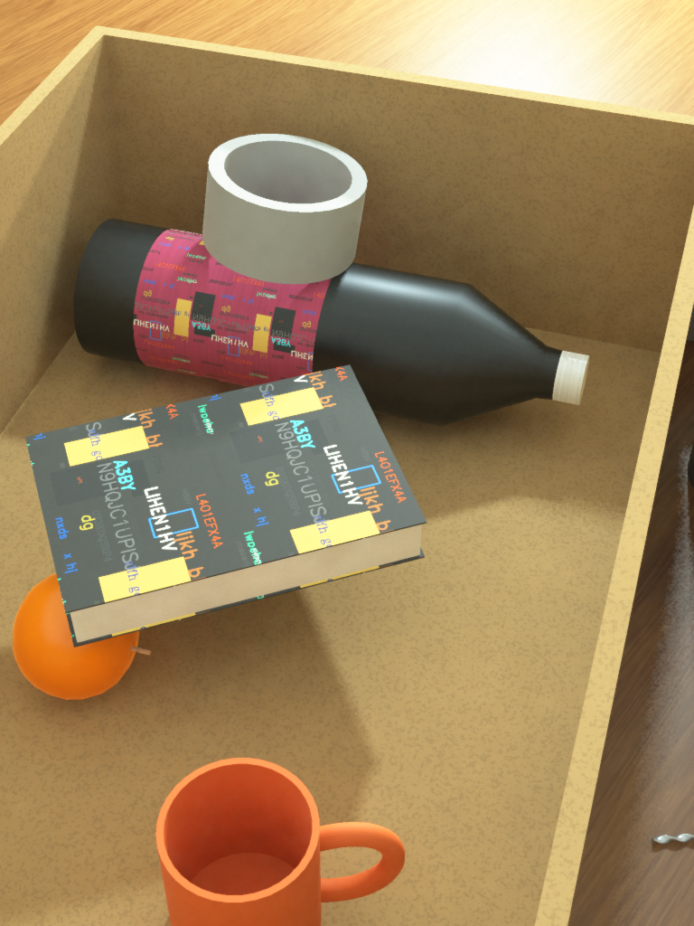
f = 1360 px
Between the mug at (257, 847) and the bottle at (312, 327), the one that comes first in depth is the mug.
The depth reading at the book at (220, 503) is 26 inches.
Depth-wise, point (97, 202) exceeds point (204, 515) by 10 inches.
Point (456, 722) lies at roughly 27 inches from the camera.
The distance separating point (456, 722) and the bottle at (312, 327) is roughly 10 inches.
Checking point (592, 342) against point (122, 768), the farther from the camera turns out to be point (592, 342).
